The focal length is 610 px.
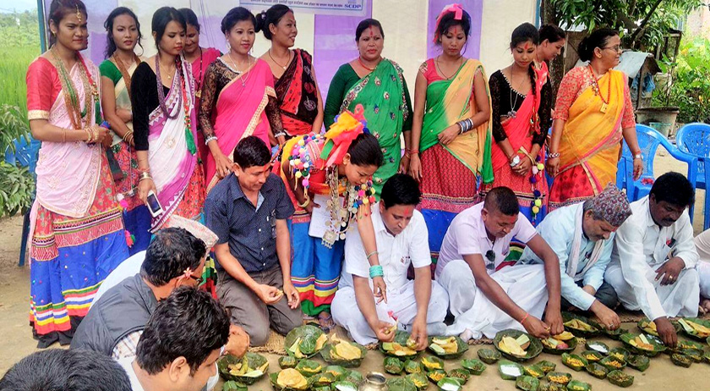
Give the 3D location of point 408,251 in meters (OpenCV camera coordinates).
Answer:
(0.33, 0.34, 3.72)

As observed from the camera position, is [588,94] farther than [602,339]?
Yes

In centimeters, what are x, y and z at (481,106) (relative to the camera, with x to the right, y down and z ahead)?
(88, -62, 426)

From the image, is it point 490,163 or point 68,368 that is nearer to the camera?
point 68,368

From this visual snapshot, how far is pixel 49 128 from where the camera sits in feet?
10.8

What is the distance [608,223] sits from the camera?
12.1 ft

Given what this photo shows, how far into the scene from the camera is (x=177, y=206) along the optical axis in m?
3.86

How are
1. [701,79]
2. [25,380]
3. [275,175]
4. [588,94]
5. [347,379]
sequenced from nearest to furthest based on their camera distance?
[25,380]
[347,379]
[275,175]
[588,94]
[701,79]

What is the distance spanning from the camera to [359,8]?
493cm

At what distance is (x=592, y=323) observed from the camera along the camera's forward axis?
376 cm

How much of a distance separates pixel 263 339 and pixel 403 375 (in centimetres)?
85

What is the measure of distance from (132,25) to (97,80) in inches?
18.3

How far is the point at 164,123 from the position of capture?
12.4 feet

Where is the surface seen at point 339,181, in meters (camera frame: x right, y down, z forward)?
(-0.09, -0.08, 3.70)

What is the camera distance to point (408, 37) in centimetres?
511

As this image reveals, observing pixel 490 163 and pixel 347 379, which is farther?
pixel 490 163

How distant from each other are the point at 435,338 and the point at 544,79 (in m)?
2.09

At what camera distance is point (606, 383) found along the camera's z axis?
10.5ft

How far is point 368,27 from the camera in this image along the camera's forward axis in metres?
4.05

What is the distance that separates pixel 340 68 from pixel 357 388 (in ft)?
7.22

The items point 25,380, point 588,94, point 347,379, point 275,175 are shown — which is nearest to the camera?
point 25,380

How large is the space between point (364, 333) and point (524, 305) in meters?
1.03

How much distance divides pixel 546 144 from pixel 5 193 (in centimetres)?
387
